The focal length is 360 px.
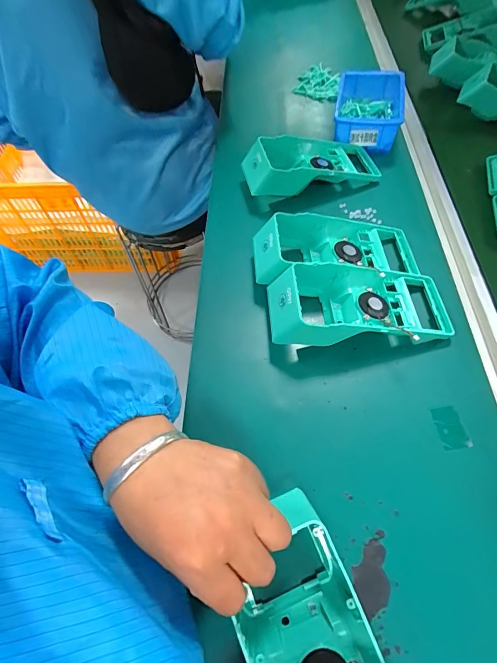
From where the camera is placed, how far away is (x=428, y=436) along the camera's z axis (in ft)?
1.099

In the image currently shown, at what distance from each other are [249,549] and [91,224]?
1246 mm

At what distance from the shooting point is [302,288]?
413 millimetres

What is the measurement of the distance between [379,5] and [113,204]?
0.904 m

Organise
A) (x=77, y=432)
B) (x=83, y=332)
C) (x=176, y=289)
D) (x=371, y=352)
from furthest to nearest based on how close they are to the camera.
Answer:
1. (x=176, y=289)
2. (x=371, y=352)
3. (x=83, y=332)
4. (x=77, y=432)

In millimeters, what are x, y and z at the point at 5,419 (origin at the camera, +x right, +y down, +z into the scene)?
(-141, 51, 210)

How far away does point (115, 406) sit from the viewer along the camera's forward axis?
24.4cm

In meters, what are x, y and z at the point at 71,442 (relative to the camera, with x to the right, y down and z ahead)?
(-0.113, 0.071, 0.231)

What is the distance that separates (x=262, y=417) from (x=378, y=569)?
155mm

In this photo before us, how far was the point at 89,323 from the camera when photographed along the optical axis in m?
0.292

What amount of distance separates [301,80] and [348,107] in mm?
152

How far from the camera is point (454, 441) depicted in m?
0.331

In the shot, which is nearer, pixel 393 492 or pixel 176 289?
pixel 393 492

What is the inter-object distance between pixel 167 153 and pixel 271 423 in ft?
1.822

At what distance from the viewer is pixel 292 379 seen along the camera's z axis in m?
0.378

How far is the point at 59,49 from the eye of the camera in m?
0.490

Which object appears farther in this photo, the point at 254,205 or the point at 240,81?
the point at 240,81

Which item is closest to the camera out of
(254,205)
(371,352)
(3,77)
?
(371,352)

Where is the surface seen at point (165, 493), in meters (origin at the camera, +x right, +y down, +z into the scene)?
(-0.049, 0.095, 0.214)

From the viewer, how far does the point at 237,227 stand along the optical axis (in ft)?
1.630

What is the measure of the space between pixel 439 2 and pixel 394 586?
1164mm

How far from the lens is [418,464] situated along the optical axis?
322 mm

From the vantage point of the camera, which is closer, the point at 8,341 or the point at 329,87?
the point at 8,341
